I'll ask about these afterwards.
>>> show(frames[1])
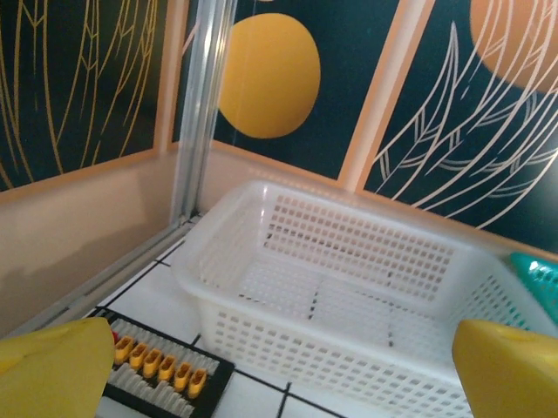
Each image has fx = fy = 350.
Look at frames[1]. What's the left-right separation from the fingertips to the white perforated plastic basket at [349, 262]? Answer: Right 3.9 inches
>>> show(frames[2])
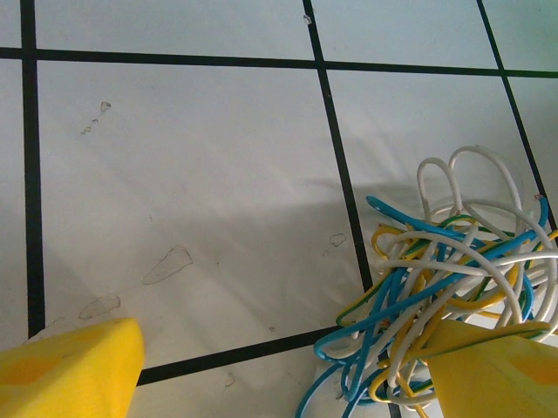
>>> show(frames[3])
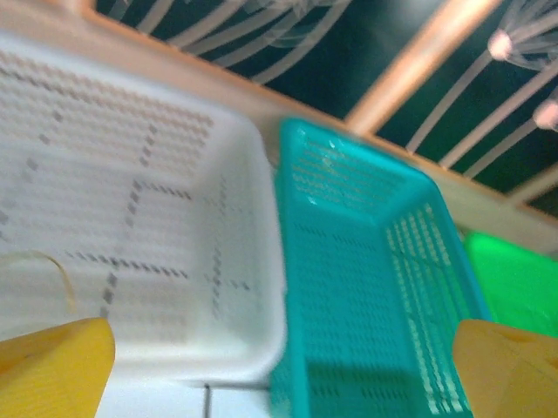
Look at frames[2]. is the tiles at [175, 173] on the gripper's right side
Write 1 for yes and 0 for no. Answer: 0
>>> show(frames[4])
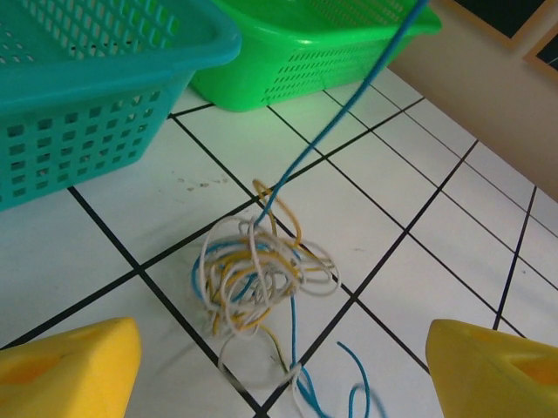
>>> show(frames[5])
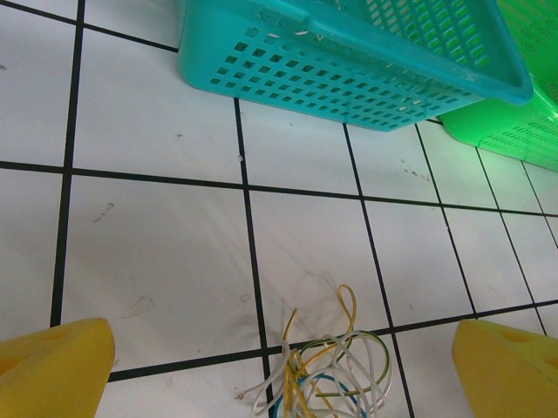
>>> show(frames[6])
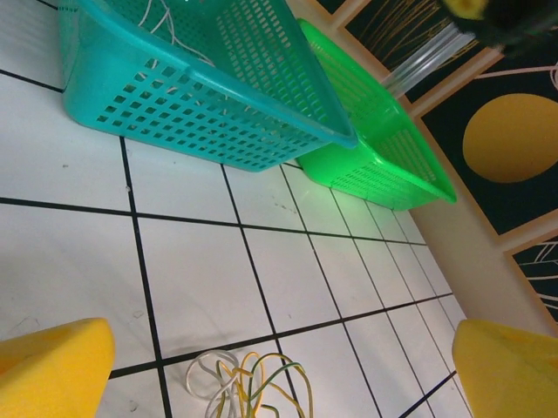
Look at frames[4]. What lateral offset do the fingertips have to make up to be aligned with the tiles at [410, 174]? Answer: Right 5.5 inches
